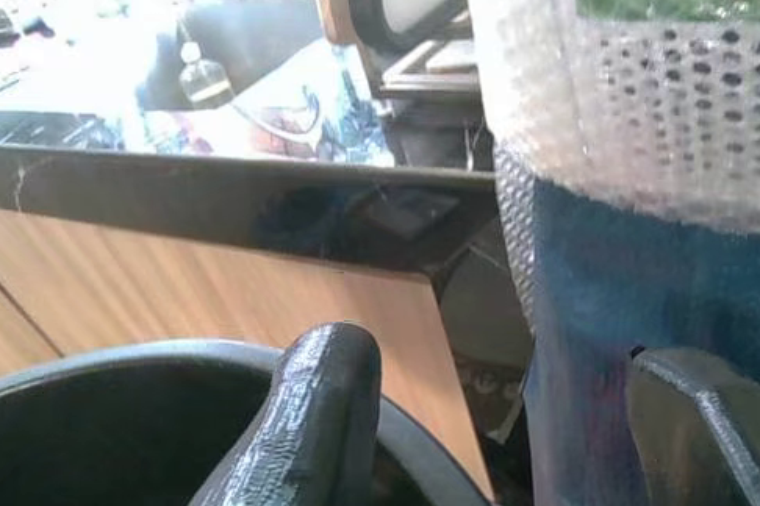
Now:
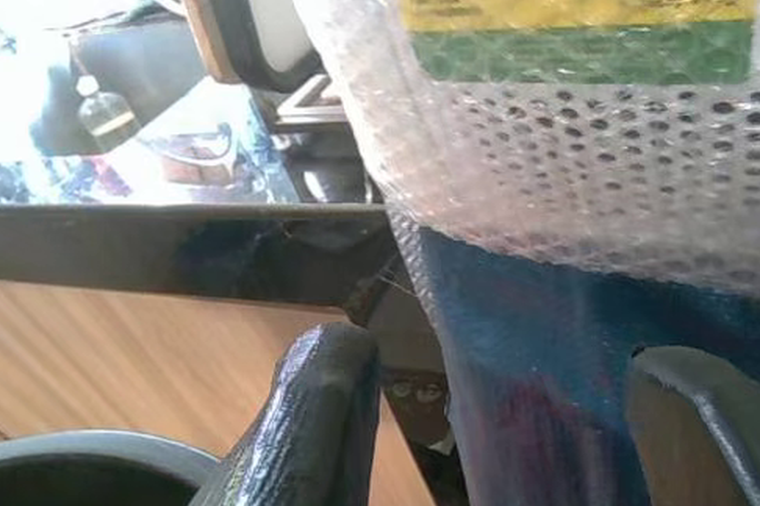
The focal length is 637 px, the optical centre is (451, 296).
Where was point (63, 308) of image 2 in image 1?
[152, 259]
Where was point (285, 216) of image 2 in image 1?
[383, 178]
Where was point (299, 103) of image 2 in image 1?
[405, 70]
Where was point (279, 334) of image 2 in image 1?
[357, 301]
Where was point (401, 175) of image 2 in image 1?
[532, 123]
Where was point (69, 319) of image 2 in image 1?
[157, 270]
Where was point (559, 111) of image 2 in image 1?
[720, 55]
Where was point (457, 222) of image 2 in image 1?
[584, 175]
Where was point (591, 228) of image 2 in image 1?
[730, 188]
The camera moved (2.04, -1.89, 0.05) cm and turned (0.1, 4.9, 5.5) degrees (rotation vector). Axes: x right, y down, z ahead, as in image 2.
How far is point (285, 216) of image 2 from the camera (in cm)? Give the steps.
Same point in image 1: (383, 178)
Lens distortion: small
Without the rotation = (383, 178) rotated by (-0.1, -4.9, -5.5) degrees = (316, 187)
Disparity in x = 316 - 285 = 31 px
Pixels from centre = 316 - 451 = -135 px
Depth = (focal length * move right - pixels from centre * move ahead) / disparity = (637 * 2.04 - (-135) * 0.05) / 31 = (1299.48 - (-6.75)) / 31 = 1306.23 / 31 = 42.1 cm
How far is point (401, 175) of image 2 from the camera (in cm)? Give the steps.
Same point in image 1: (532, 123)
Lens distortion: small
Without the rotation = (532, 123) rotated by (-0.1, -4.9, -5.5) degrees = (460, 121)
Disparity in x = 460 - 401 = 59 px
Pixels from centre = 460 - 451 = 9 px
Depth = (focal length * move right - pixels from centre * move ahead) / disparity = (637 * 2.04 - 9 * 0.05) / 59 = (1299.48 - 0.45) / 59 = 1299.03 / 59 = 22.0 cm
